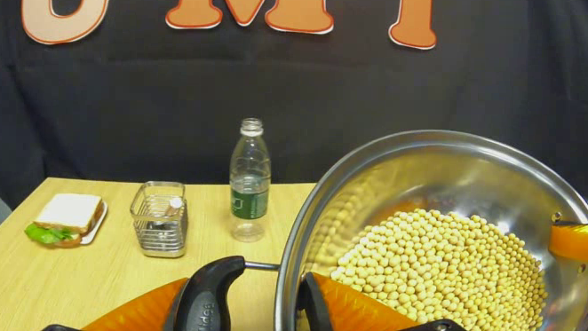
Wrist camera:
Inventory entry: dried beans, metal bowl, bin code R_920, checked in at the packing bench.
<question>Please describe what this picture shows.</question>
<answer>Orange gripper fingers are around a shiny metal bowl of pale yellow beans, with a sandwich, a small wire basket and a clear bottle behind it on a light wooden table in front of a black cloth.</answer>
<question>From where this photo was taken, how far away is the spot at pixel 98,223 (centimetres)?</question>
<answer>41.4 cm.</answer>
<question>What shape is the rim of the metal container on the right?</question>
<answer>Its rim is round.</answer>
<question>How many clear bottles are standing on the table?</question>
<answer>One bottle</answer>
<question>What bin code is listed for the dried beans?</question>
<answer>R_920</answer>
